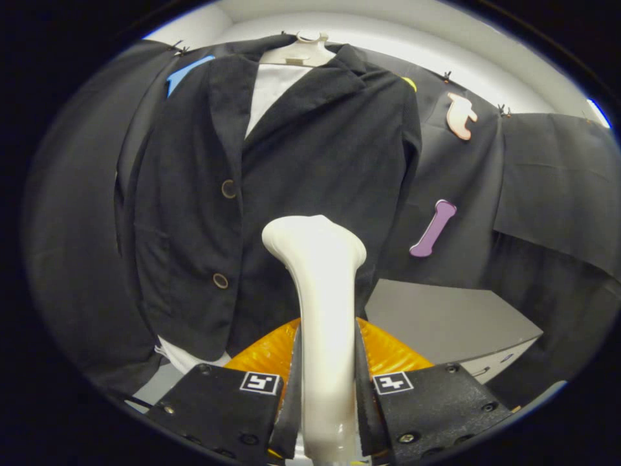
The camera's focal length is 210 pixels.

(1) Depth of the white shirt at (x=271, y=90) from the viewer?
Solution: 21.7 cm
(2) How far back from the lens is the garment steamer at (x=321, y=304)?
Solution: 12.4 cm
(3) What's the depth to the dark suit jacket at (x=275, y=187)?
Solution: 23.5 cm
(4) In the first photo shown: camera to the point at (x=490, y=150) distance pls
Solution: 65.3 cm
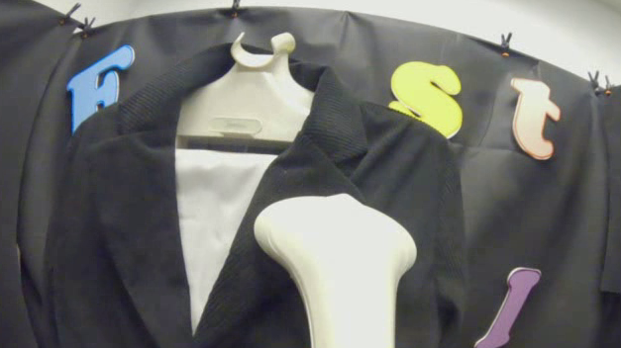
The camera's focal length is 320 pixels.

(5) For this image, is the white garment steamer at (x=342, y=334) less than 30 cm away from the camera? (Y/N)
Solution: Y
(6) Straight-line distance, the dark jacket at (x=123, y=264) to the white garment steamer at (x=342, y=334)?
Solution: 18.4 cm
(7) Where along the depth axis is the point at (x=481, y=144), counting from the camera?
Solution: 71.8 cm
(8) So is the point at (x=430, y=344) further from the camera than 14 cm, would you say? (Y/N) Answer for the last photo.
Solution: Y
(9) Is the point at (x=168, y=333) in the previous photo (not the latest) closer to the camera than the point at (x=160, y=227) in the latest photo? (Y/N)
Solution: N
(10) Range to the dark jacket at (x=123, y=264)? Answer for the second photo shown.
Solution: 20.9 cm
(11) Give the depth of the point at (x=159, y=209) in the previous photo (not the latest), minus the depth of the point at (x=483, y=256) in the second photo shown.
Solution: -44.1 cm
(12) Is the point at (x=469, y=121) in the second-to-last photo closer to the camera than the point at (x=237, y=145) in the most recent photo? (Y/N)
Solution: N
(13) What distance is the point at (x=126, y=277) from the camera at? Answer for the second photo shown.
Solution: 20.7 cm
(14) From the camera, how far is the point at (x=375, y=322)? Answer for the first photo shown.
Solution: 31.7 cm
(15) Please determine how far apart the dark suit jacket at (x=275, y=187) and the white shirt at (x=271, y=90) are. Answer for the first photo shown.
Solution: 16.0 cm
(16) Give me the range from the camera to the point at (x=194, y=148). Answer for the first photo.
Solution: 22.0 cm
